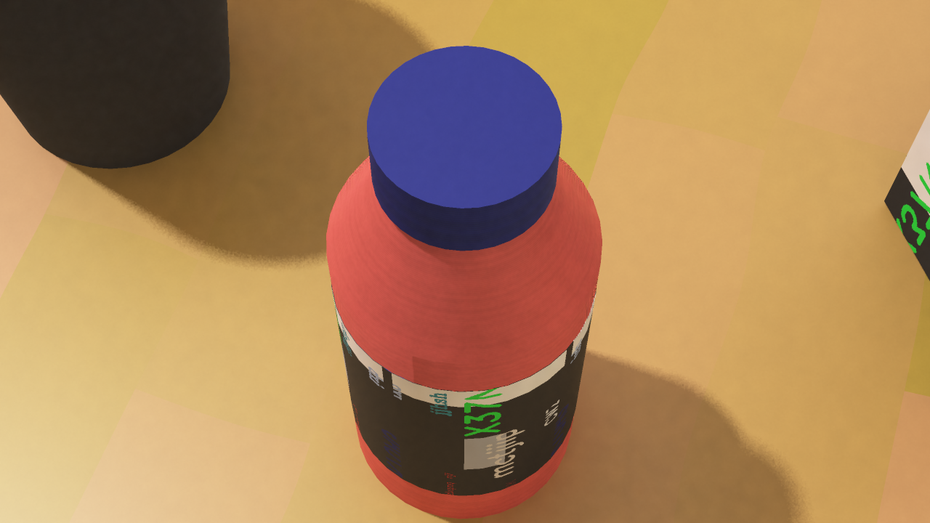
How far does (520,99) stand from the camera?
22.3 cm

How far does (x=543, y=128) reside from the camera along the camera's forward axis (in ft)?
0.723

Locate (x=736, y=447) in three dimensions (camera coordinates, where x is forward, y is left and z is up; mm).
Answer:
(318, -60, -41)

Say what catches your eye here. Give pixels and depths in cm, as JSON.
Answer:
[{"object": "bottle", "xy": [463, 283], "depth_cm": 23.0}]

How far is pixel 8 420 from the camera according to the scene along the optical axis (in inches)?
12.65

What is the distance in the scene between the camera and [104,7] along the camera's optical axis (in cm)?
29.1

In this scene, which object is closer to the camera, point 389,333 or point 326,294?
point 389,333

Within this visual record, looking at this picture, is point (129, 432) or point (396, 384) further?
point (129, 432)

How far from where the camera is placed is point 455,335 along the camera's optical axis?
0.237 meters

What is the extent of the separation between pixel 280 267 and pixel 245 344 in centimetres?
2.1

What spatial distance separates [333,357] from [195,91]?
0.072m

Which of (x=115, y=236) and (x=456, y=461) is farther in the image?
(x=115, y=236)

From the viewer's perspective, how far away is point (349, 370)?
276mm

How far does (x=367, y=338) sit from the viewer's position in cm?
24.7

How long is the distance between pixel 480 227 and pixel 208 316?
0.432ft

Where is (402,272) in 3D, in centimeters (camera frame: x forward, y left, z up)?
(23.3, 1.0, -0.2)

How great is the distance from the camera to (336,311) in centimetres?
26.0
